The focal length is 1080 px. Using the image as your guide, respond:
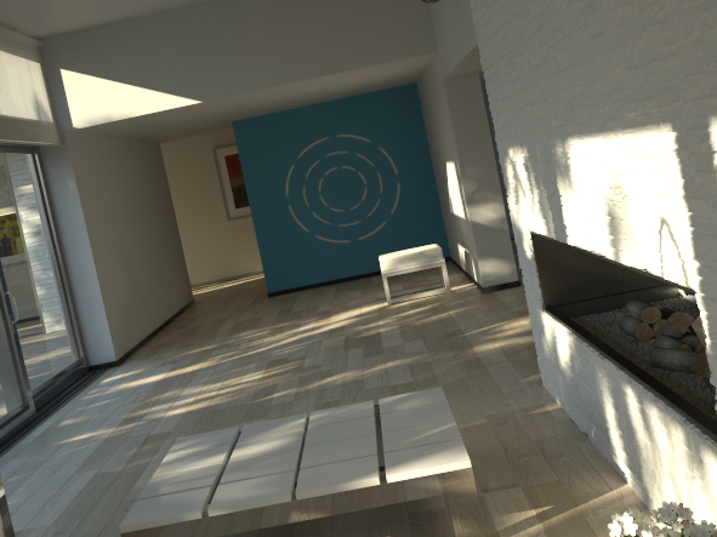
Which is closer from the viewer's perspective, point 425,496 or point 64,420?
point 425,496

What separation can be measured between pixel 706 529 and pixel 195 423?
4872mm

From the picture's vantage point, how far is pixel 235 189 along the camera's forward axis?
16938mm

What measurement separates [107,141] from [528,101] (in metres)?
7.61

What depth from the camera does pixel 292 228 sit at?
13.2 metres

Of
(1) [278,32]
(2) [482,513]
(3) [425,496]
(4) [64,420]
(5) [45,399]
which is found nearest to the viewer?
(3) [425,496]

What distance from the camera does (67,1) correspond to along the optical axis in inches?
324

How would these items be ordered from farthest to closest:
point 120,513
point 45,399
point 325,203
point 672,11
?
point 325,203, point 45,399, point 120,513, point 672,11

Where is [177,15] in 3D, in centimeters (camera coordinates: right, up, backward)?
(-161, 226, -953)

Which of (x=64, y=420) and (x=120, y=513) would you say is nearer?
(x=120, y=513)

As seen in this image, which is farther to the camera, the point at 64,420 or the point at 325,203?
the point at 325,203

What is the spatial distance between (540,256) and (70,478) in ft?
9.16

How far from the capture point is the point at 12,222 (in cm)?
863

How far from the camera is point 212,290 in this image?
1591cm

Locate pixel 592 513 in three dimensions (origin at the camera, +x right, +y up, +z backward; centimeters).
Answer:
(81, -85, -378)

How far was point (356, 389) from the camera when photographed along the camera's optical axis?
6669 millimetres

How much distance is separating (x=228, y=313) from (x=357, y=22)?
419cm

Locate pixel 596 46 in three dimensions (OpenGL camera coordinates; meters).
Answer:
(0.68, 0.64, -3.14)

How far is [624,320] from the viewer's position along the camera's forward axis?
4.61m

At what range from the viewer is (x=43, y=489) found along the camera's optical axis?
18.7 feet

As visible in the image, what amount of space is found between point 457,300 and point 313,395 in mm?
3222

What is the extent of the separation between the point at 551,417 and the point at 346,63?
521 centimetres

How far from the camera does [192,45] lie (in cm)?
956
